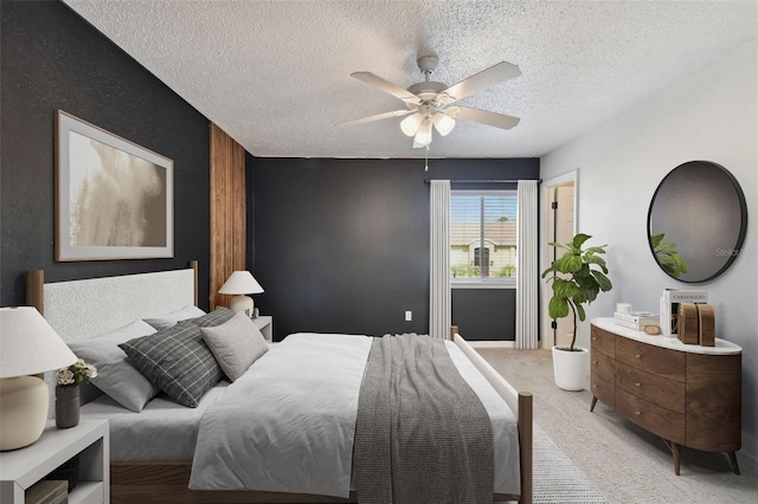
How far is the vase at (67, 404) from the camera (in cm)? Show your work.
Endpoints: (67, 384), (67, 428)
Physical size ≈ 17.7 cm
Size in the image = 428 − 384 = 44 px
Focal length ≈ 390 px
Depth = focal length × physical size ÷ size in the image = 390 × 17.7 ÷ 44 = 156.9 cm
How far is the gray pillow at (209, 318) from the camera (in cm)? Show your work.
Endpoints: (196, 325), (231, 310)
Physical size ≈ 26.8 cm
Size in the image = √((231 − 196)² + (325 − 310)²) = 38 px
Depth = focal length × physical size ÷ size in the image = 390 × 26.8 ÷ 38 = 275.1 cm
